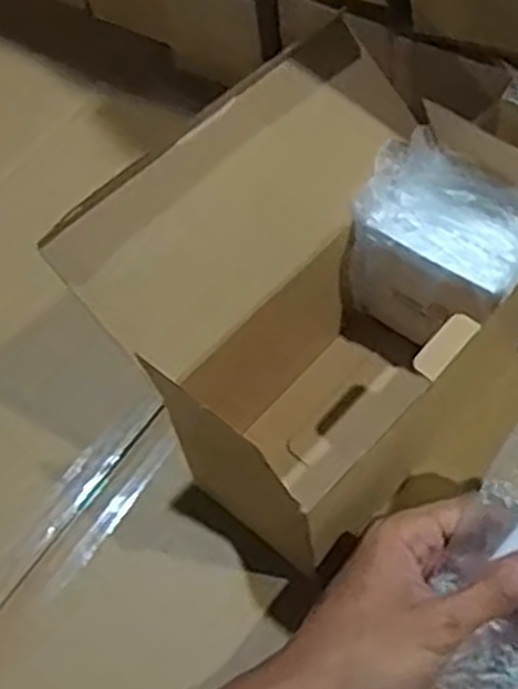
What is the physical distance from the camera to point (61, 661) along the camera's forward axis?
1.500 feet

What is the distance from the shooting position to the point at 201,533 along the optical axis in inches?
18.91

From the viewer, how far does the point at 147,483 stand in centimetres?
49.6

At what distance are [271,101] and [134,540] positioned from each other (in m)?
0.24

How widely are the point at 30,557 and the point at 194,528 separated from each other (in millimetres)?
89

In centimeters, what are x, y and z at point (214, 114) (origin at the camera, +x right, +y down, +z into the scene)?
(-2.2, -11.5, 42.9)

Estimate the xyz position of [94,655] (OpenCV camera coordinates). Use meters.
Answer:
(-0.082, 0.156, 0.458)

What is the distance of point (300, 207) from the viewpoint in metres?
0.47

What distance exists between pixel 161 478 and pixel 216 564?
0.06 meters

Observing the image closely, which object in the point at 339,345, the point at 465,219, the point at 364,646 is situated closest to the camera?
the point at 364,646

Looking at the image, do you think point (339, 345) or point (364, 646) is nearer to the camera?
point (364, 646)

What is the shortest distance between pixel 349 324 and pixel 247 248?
104mm

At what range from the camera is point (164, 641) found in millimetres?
458

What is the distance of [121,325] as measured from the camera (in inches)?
16.97

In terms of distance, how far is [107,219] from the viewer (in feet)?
1.34

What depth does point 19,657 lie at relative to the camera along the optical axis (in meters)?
0.46

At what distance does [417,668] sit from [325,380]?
20.0 centimetres

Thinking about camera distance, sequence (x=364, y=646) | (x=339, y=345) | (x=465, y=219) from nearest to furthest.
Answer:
(x=364, y=646) < (x=465, y=219) < (x=339, y=345)

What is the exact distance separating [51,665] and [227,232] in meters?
0.23

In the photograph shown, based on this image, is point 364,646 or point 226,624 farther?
point 226,624

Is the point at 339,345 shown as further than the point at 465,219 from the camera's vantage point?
Yes

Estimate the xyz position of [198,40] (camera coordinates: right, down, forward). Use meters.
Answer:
(-0.046, -0.234, 0.658)

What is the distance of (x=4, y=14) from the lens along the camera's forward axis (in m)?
0.73
